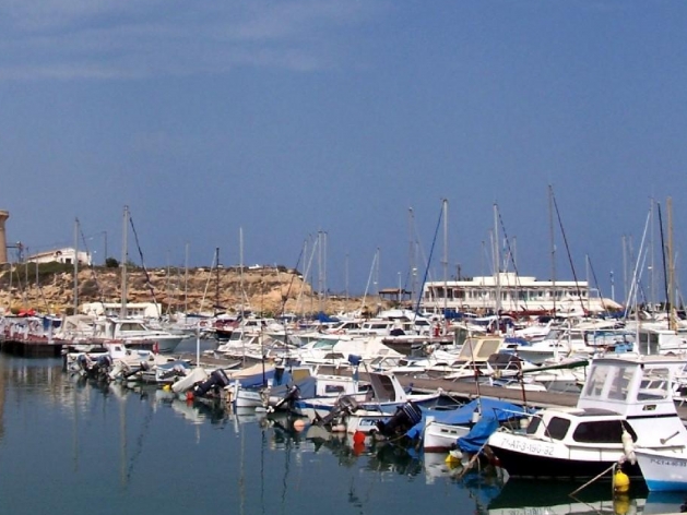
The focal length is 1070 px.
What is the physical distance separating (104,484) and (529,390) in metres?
14.5

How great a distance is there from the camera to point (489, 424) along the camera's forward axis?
81.5 feet

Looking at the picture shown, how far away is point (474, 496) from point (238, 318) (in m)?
56.9

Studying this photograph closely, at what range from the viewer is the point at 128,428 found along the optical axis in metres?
32.5

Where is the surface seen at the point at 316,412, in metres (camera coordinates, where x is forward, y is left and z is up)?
(30.75, 0.80, -4.44)

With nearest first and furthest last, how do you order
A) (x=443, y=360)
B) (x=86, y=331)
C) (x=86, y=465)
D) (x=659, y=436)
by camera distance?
(x=659, y=436)
(x=86, y=465)
(x=443, y=360)
(x=86, y=331)

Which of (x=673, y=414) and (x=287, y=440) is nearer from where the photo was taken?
(x=673, y=414)

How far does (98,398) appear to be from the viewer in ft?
134

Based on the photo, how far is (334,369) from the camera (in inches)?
1458

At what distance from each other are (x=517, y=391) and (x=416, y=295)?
1783 inches

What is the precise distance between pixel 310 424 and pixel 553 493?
10.4m

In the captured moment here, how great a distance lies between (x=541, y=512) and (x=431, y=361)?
794 inches

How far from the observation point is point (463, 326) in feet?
186

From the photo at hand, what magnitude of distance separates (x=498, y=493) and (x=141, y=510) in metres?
7.05

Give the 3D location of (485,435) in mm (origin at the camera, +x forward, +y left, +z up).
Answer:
(24530, -3169, -4005)

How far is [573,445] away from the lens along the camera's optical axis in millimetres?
21537

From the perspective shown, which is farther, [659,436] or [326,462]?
[326,462]

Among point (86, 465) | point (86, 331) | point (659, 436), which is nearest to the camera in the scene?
point (659, 436)

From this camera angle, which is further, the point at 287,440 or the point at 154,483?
the point at 287,440

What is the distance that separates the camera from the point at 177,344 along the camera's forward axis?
62.0 metres

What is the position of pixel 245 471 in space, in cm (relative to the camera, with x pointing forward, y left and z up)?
(2467, 227, -493)

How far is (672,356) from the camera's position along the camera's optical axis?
38.1 m

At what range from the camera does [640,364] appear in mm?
23467
